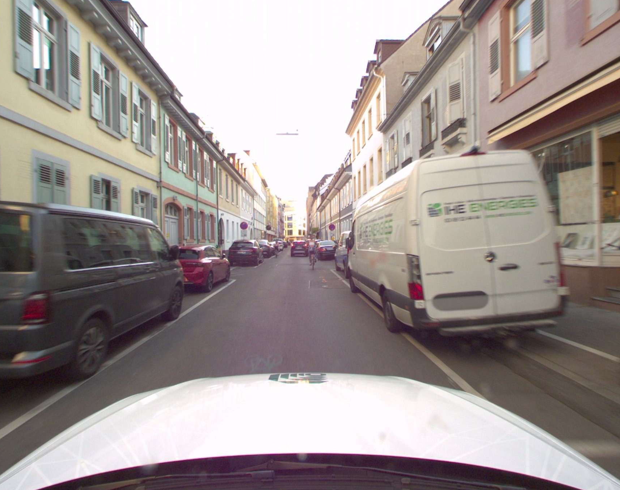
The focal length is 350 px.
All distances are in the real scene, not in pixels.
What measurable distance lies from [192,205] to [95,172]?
9.90 meters

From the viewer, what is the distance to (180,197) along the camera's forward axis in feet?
59.4

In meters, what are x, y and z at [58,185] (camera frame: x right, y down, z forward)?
(-6.39, -1.50, 8.60)

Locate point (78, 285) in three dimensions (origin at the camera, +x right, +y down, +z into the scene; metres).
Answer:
(-2.47, 0.43, 3.64)

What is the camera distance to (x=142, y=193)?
44.8 feet

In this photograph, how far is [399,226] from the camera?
496cm

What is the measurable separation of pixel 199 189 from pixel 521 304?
66.0 ft

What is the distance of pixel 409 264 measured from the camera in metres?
4.68

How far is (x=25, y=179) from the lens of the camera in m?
7.54

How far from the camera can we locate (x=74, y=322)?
11.7ft

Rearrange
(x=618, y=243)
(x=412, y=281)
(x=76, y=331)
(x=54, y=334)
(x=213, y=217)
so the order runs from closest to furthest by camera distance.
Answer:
(x=54, y=334)
(x=76, y=331)
(x=412, y=281)
(x=618, y=243)
(x=213, y=217)

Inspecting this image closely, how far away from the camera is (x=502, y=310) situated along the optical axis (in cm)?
452

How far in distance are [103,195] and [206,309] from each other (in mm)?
6191

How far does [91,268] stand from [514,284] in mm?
5113

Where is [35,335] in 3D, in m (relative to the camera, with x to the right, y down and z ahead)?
(-2.57, 0.83, 3.18)

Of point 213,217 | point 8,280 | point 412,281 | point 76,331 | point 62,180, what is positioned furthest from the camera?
point 213,217

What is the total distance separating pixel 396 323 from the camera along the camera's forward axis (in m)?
5.64

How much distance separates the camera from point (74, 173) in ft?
30.4

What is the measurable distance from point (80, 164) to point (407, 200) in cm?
927

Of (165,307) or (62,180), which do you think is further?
(62,180)

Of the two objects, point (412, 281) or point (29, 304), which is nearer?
point (29, 304)

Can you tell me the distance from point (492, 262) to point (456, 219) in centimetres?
68
